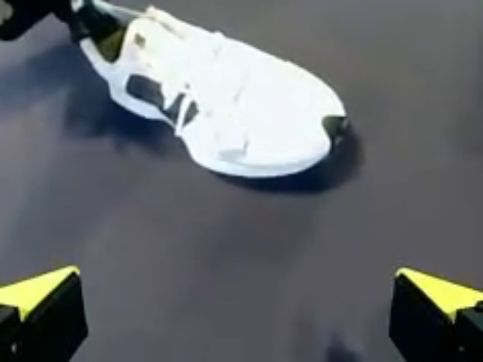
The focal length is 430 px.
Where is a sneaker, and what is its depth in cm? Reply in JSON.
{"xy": [220, 95], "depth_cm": 37.7}
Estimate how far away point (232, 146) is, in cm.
37.3
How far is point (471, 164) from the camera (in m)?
0.348
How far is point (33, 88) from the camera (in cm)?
60.6
